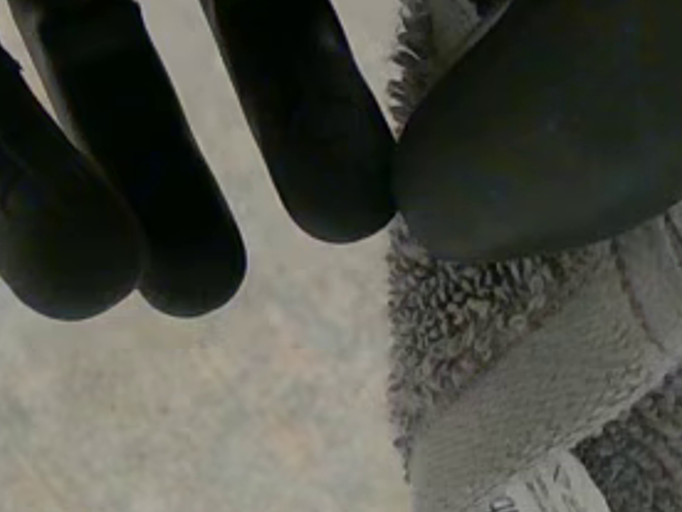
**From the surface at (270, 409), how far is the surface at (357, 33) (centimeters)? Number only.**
27.1

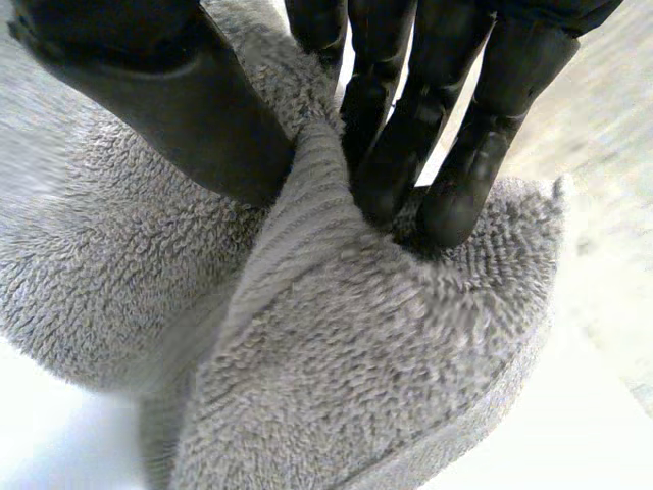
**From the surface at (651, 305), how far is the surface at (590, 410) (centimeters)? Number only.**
16.1

